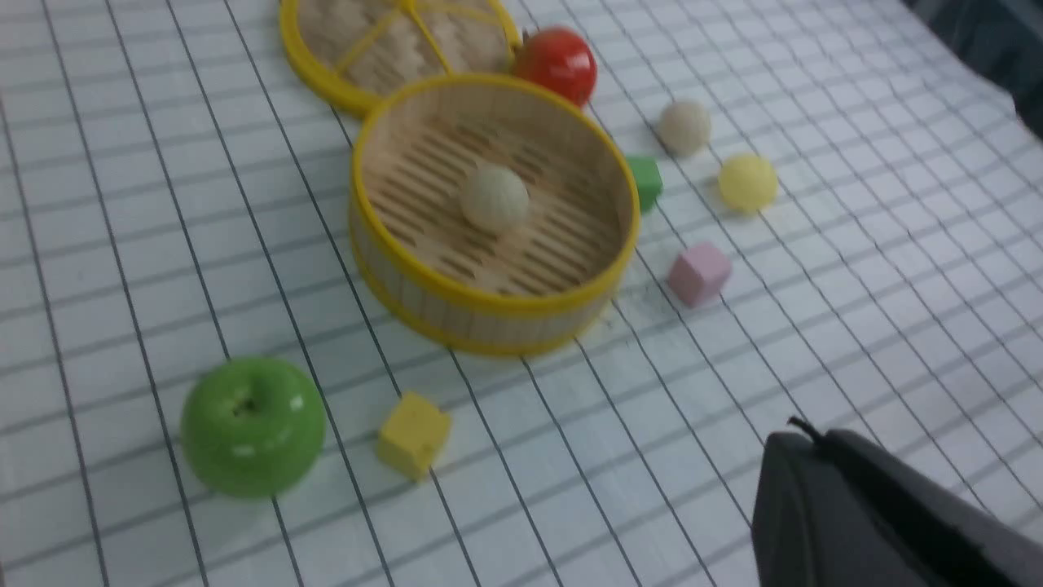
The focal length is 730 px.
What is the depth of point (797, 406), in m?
0.584
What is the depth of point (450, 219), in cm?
56.5
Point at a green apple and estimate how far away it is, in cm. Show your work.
Position in the image: (255, 414)
Endpoints: (253, 357), (253, 497)
Span in the image = 497 - 357 = 140 px
Actual span ~ 7.9 cm
Distance from the camera = focal length * actual span / span in the image = 730 * 7.9 / 140 = 41.2 cm
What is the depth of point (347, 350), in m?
0.516
